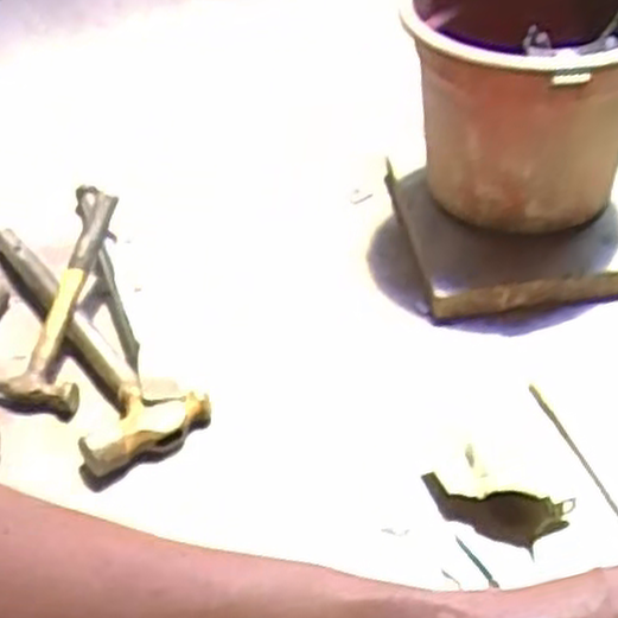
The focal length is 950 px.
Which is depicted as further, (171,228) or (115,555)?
(171,228)

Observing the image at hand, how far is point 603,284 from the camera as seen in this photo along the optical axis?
0.98m

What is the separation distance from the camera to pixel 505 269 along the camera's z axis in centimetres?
96.2

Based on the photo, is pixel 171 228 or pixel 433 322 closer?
pixel 433 322

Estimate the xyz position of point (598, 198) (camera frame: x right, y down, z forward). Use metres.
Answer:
(0.318, -0.121, 1.039)

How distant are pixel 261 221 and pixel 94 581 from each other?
89.4cm

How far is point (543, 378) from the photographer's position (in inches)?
39.71

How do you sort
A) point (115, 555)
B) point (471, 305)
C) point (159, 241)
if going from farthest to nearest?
point (159, 241) > point (471, 305) > point (115, 555)

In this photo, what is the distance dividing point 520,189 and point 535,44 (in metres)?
0.14

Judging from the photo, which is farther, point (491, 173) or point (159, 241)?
point (159, 241)

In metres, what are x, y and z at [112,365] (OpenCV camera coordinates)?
(-0.183, 0.054, 0.897)

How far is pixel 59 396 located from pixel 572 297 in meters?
0.52

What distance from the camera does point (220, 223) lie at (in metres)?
1.13

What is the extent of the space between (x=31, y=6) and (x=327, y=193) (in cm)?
48.6

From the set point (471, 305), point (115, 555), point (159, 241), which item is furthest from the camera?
point (159, 241)

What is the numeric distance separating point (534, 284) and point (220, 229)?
1.224 feet

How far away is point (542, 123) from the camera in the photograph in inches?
36.44

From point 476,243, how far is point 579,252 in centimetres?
11.4

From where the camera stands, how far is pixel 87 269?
3.206 ft

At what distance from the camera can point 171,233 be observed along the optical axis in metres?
1.10

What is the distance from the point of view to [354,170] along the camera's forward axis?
45.77 inches

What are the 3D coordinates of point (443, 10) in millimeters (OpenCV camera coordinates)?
(149, -328, 1070)

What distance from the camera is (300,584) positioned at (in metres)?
0.29
